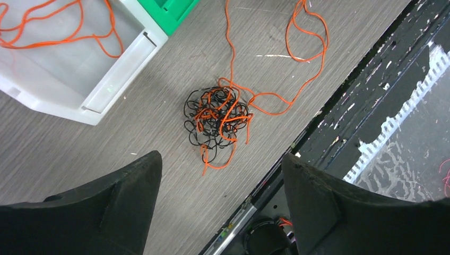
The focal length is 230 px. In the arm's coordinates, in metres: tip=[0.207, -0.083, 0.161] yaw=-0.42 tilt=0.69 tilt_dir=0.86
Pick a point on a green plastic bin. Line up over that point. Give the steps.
Green plastic bin: at (167, 10)
Spot straight below the gripper: (198, 122)
Offset right in the picture ≈ -0.029 m
Offset up in the picture ≈ 0.112 m
Picture right, in the arm's axes = (cos(yaw), sin(yaw)) = (cos(-0.42), sin(-0.42)) = (0.913, -0.408)
Picture up, in the arm's axes = (-sin(yaw), cos(yaw)) = (0.408, 0.913)
Move = offset right × picture right + offset up × picture up = -0.029 × (0.913, -0.408) + 0.112 × (0.408, 0.913) = (0.019, 0.114) m
Goal = tip + move = (0.207, -0.083) + (0.019, 0.114) = (0.226, 0.031) m
Distance to move = √(0.019² + 0.114²) = 0.116 m
Lined up already (within 0.02 m)? 0.116 ≥ 0.02, so no
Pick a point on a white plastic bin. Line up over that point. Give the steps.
White plastic bin: at (68, 82)
Spot straight below the gripper: (198, 122)
Offset right in the picture ≈ -0.136 m
Offset up in the picture ≈ 0.045 m
Picture right, in the arm's axes = (cos(yaw), sin(yaw)) = (cos(-0.42), sin(-0.42)) = (0.913, -0.408)
Picture up, in the arm's axes = (-sin(yaw), cos(yaw)) = (0.408, 0.913)
Move = offset right × picture right + offset up × picture up = -0.136 × (0.913, -0.408) + 0.045 × (0.408, 0.913) = (-0.106, 0.097) m
Goal = tip + move = (0.207, -0.083) + (-0.106, 0.097) = (0.101, 0.014) m
Distance to move = √((-0.106)² + 0.097²) = 0.144 m
Lined up already (within 0.02 m)? 0.144 ≥ 0.02, so no
